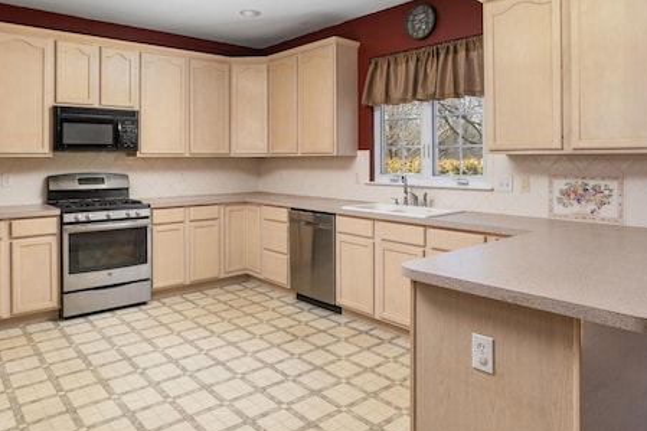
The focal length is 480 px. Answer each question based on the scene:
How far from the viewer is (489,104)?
10.0 ft

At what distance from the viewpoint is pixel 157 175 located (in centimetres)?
482

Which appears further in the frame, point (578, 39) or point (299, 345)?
point (299, 345)

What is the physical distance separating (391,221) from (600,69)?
1564mm

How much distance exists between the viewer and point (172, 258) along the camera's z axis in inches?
172

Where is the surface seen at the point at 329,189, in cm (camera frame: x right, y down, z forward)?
(5, -27, 478)

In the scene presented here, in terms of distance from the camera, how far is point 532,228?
9.21 feet

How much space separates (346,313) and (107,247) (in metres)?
2.08

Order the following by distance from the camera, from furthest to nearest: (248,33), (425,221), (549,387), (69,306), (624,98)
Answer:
(248,33) → (69,306) → (425,221) → (624,98) → (549,387)

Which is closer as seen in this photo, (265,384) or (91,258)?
(265,384)

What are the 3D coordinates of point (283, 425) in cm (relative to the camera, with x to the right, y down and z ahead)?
(-20, 101, 237)

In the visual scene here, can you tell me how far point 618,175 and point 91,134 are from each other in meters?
3.93

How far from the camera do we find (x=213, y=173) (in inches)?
208

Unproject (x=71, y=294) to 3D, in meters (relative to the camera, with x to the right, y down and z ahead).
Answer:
(-2.04, 0.64, 3.79)

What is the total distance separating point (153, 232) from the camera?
425cm

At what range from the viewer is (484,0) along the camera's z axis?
9.79 ft

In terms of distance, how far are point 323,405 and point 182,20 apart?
3583mm

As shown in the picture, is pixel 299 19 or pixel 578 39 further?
pixel 299 19

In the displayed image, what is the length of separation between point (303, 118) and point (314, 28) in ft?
3.20

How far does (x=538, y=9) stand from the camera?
2.76 metres

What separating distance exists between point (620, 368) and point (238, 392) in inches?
72.4

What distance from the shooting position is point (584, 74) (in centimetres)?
262

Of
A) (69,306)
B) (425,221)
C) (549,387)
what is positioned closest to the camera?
(549,387)
